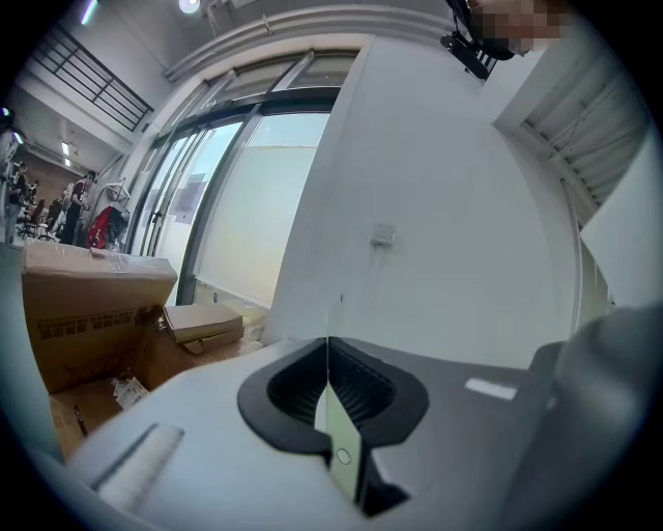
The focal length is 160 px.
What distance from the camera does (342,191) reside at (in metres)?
0.645

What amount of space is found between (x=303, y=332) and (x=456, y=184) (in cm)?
98.6

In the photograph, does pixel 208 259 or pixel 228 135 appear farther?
pixel 228 135

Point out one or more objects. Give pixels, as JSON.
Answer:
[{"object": "sheet", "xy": [341, 441]}]

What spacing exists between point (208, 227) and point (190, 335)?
1091 millimetres

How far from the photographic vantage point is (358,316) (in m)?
0.571

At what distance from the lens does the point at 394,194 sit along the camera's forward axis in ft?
2.029

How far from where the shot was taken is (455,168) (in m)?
0.598

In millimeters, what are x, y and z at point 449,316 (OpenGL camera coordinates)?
(496, -228, -523)

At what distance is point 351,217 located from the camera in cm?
62.6

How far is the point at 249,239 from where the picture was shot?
1049 millimetres

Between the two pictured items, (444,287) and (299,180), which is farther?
(299,180)

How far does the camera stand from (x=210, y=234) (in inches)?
43.68

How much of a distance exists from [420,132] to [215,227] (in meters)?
1.577

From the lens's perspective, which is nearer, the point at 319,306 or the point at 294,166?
the point at 319,306

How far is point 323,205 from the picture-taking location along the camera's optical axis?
0.645 m

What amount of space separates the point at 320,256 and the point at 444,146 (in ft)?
2.988

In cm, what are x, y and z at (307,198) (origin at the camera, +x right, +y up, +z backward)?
(-8.9, 27.0, -64.0)
